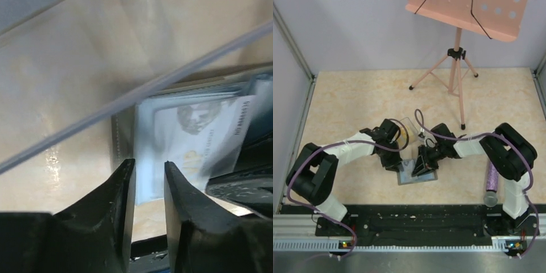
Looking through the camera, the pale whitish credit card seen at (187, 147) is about 15.4 cm away.
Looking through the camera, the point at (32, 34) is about 9.7 cm away.
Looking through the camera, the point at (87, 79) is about 11.7 cm away.
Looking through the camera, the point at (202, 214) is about 7.5 cm away.
